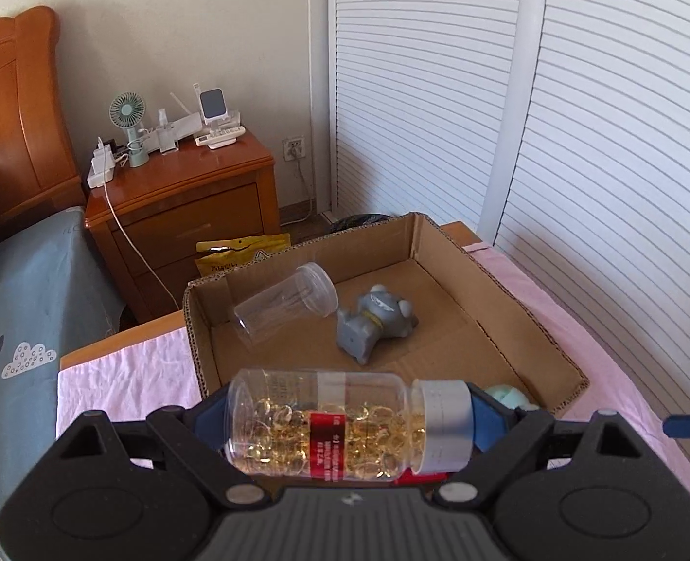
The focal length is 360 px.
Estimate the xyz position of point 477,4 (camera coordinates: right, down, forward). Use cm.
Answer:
(24.3, -52.2, 49.8)

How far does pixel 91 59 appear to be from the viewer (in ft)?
2.31

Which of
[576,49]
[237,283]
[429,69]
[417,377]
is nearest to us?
[417,377]

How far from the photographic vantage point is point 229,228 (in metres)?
0.89

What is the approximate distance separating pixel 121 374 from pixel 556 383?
1.335 ft

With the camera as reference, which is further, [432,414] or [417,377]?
[417,377]

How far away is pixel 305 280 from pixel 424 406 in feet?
0.73

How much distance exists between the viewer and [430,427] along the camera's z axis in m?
0.11

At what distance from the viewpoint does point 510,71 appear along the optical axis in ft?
1.60

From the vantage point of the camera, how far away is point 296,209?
1.45 metres

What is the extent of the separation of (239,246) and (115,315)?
369mm

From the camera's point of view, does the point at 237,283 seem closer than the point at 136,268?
Yes

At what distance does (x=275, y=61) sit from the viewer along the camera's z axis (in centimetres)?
102.8

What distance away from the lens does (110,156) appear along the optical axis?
762 mm

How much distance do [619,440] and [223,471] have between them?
0.10 m

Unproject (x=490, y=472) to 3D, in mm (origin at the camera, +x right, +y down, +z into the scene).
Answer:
(29, 38, 61)

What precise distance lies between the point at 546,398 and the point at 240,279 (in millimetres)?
294

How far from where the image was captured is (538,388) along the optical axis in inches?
10.54

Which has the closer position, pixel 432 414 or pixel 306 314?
pixel 432 414

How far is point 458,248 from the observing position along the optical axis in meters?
0.33

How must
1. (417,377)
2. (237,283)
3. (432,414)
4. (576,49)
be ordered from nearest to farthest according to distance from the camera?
1. (432,414)
2. (417,377)
3. (237,283)
4. (576,49)

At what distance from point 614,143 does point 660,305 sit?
24.6 cm

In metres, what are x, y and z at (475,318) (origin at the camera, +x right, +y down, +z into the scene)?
(0.127, 0.037, 0.337)
